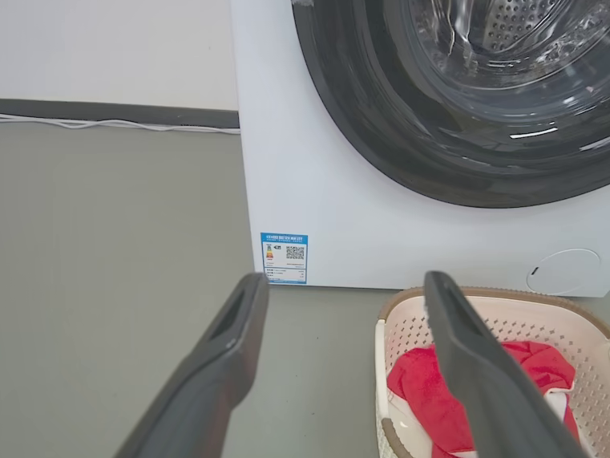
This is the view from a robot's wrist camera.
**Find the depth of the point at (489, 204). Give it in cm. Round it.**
approx. 47 centimeters

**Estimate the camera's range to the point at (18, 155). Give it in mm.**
approx. 933 millimeters

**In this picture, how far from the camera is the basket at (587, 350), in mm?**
approx. 450 millimeters

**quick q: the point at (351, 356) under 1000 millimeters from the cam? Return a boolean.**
true

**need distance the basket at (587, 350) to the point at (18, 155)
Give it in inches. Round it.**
approx. 45 inches

